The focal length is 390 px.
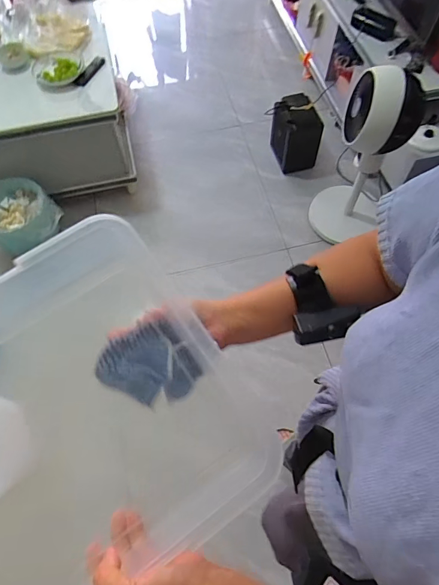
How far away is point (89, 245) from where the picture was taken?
0.426 metres

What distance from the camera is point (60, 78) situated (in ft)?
5.340

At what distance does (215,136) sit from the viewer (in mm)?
2073

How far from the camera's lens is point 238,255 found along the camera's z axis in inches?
67.72

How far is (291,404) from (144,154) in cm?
145.6

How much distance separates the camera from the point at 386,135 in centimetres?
120.5

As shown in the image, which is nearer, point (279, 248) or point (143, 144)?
point (279, 248)

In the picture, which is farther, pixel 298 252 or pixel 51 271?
pixel 298 252

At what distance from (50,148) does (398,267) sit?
1671mm

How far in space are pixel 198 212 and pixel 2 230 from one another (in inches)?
34.91

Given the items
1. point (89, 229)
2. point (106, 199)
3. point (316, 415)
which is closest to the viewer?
point (89, 229)

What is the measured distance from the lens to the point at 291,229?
5.745ft

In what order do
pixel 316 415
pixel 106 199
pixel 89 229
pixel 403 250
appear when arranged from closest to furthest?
pixel 403 250
pixel 89 229
pixel 316 415
pixel 106 199

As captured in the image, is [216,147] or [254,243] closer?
[254,243]

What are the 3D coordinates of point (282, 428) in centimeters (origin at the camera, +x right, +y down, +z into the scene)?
(22.2, 47.7, 136.9)

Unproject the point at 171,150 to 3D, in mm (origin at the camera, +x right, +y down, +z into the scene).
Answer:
(-254, -756, 2078)

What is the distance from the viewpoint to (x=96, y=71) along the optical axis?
1.663 metres

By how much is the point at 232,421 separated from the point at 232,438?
0.057 metres

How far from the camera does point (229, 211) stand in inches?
77.85

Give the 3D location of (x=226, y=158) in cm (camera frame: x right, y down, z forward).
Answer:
(3.6, -69.8, 203.0)

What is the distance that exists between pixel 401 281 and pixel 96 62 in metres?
1.720

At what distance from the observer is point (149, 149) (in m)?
2.062

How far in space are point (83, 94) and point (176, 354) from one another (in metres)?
1.604
